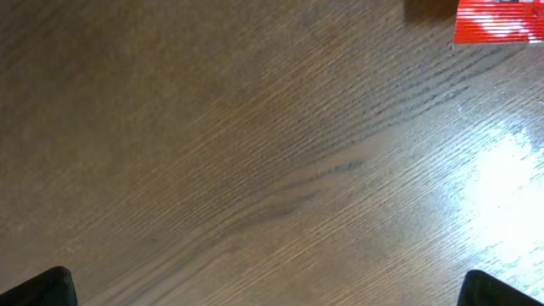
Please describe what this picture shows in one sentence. The picture shows a brown wood-grain surface with a bright glare on the right, part of a shiny red item at the upper right edge, and two black gripper tips at the bottom corners.
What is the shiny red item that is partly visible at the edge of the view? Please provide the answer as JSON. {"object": "the ridged end of what appears to be a red wrapper or packet"}
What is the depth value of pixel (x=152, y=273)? Roughly 10.4 inches.
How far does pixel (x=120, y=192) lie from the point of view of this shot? It's about 9.8 inches away.
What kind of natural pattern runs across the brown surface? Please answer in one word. Woodgrain
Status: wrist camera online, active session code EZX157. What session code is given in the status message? Session code EZX157
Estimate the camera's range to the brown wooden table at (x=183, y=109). Looks like 9.3 inches.
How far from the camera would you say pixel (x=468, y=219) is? Its depth is about 10.3 inches.
